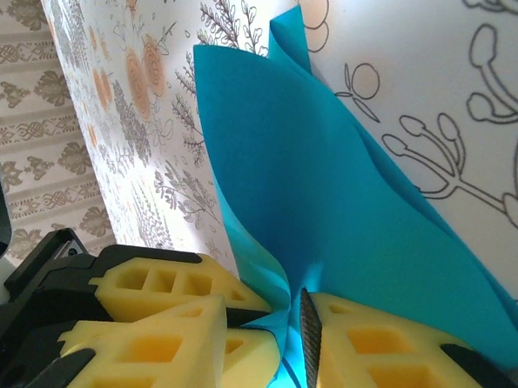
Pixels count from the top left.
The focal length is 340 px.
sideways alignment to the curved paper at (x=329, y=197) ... 1.4 centimetres to the right
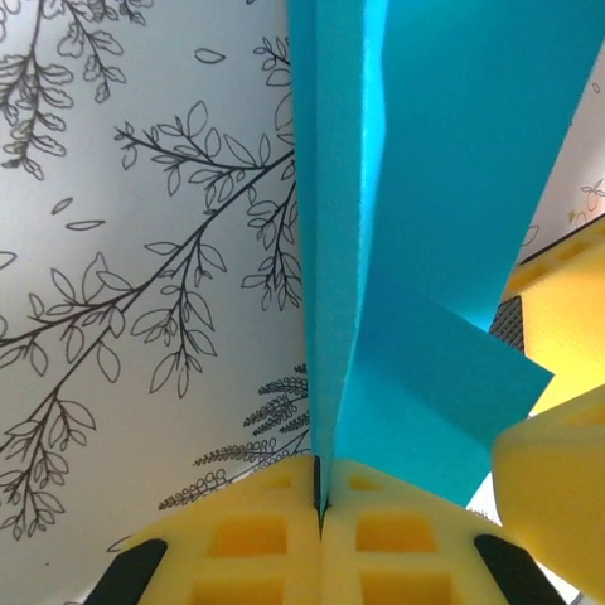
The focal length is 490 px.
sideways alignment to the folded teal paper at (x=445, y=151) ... 2.5 centimetres to the right
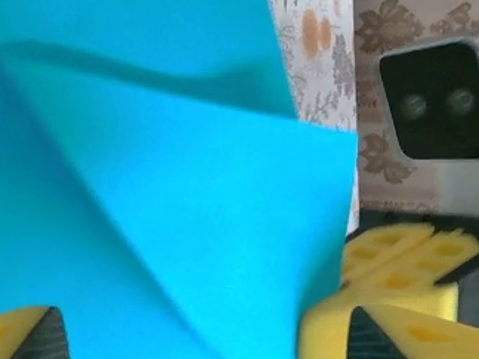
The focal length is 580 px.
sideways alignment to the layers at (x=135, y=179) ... 1.6 centimetres to the left
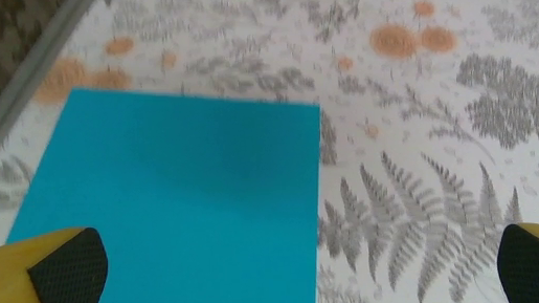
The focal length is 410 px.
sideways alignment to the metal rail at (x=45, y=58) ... 22.0 centimetres to the left
